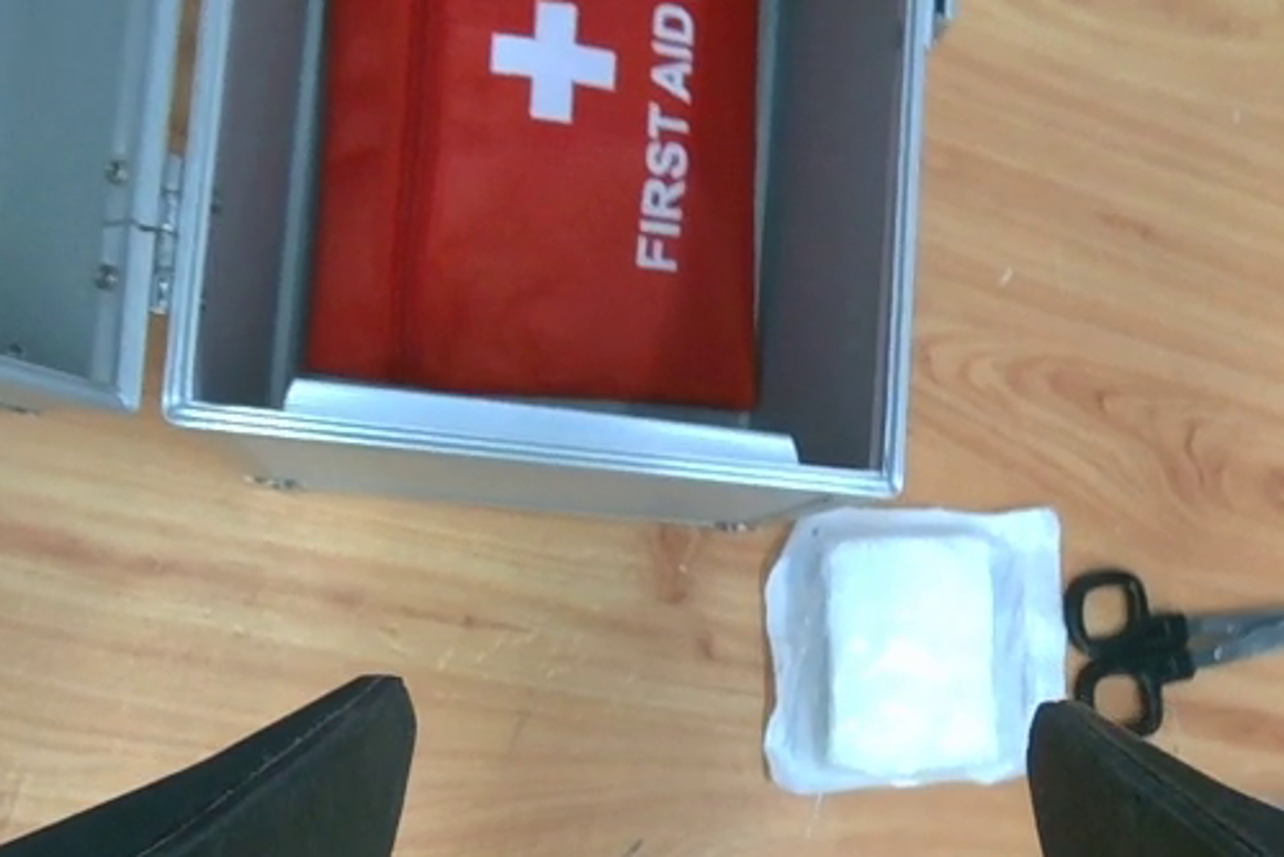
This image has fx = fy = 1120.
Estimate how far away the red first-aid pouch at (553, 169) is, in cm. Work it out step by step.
True span ≈ 13.2 cm
Endpoints: (322, 167), (755, 172)
Span in pixels = √((755 − 322)² + (172 − 167)²) = 433 px
Depth = focal length × true span ÷ span in pixels = 1120 × 13.2 ÷ 433 = 34.1 cm
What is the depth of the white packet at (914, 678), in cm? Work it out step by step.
True span ≈ 9.3 cm
Endpoints: (914, 510), (914, 786)
Span in pixels = 786 − 510 = 276 px
Depth = focal length × true span ÷ span in pixels = 1120 × 9.3 ÷ 276 = 37.7 cm
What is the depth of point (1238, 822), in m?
0.10
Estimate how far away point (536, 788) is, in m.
0.35
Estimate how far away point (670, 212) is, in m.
0.34
